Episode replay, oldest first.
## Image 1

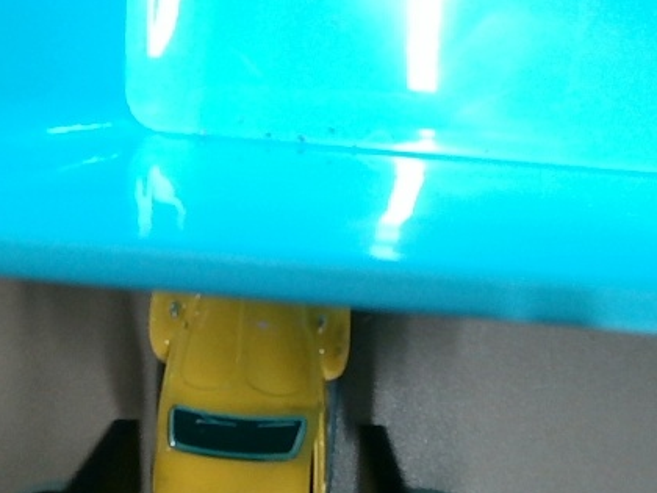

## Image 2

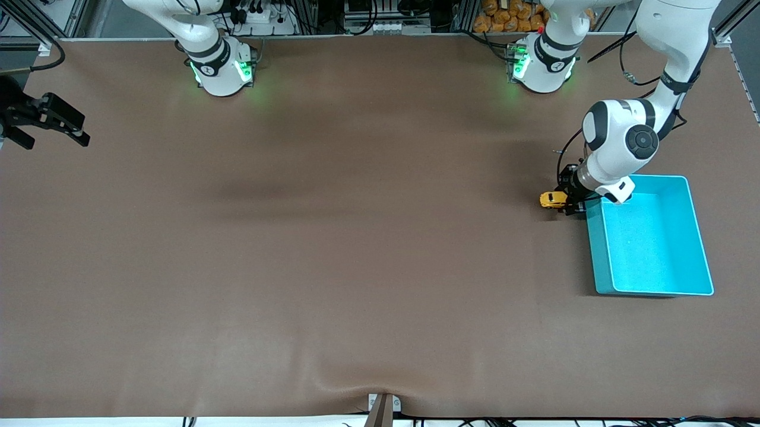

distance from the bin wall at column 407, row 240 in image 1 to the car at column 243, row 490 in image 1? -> 6.8 centimeters
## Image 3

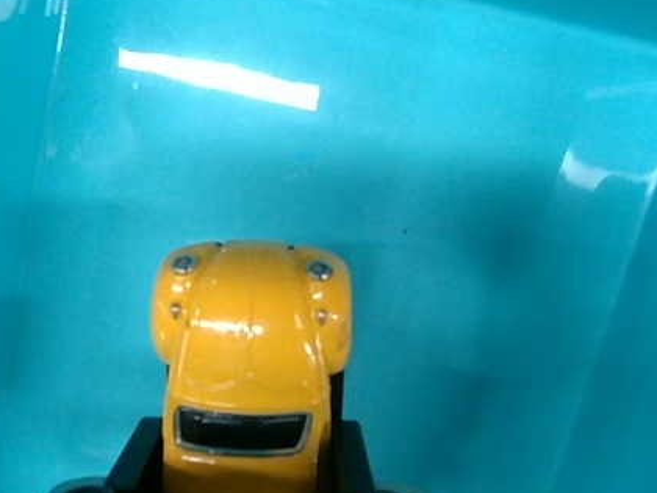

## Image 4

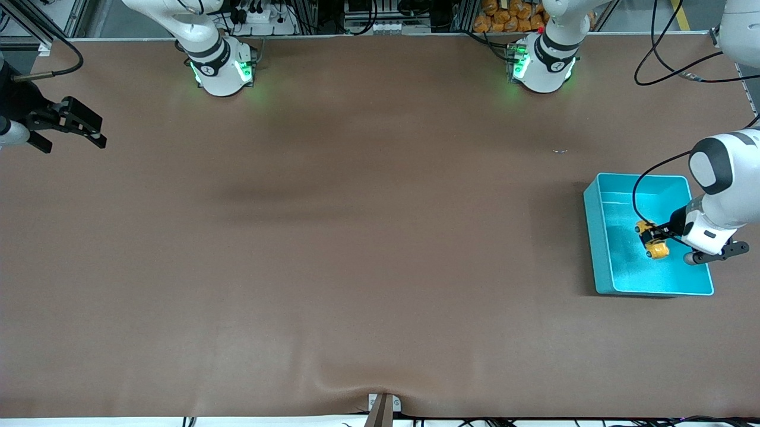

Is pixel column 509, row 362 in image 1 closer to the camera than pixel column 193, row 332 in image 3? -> no
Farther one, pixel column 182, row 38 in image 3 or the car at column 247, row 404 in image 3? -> pixel column 182, row 38 in image 3
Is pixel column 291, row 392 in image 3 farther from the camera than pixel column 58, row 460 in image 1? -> no
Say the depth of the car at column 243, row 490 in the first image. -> 12.8 centimeters
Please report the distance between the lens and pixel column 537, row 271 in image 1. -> 8.9 centimeters
